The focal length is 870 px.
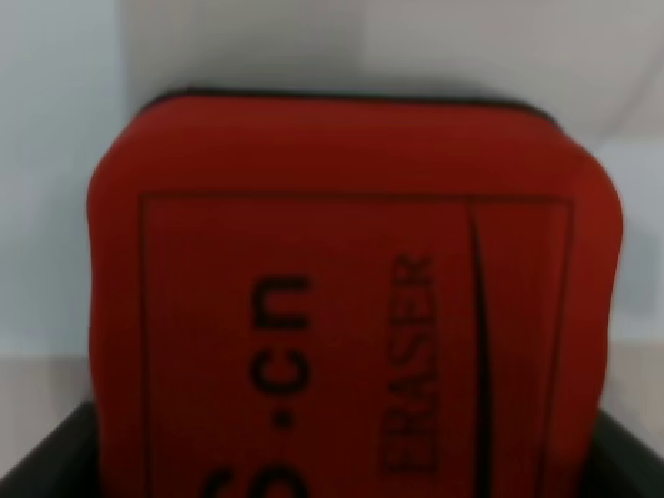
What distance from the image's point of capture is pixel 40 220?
0.10 meters

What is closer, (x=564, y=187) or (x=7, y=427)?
(x=564, y=187)

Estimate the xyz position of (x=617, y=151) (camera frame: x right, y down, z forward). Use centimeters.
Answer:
(3.4, -1.1, 10.4)

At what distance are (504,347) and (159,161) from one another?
0.04 metres

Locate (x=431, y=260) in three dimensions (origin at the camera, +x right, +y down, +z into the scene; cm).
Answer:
(1.0, 0.1, 8.6)

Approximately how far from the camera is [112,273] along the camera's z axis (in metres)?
0.09

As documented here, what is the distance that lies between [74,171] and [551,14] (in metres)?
0.06

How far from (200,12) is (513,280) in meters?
0.04

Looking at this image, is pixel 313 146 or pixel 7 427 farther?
pixel 7 427

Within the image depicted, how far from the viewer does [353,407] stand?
0.297 ft

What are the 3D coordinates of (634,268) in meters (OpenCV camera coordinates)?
(0.037, 0.002, 0.111)

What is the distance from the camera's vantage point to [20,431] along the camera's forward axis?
0.11 m

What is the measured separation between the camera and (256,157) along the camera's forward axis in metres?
0.08

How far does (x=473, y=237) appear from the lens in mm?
86

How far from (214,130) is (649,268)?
5.9 cm

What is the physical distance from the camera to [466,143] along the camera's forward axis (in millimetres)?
86

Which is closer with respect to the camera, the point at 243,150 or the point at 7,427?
the point at 243,150

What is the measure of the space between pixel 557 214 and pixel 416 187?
1.4 cm

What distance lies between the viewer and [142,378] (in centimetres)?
8.9

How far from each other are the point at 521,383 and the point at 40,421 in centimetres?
6.3

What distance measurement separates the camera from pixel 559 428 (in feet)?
0.31
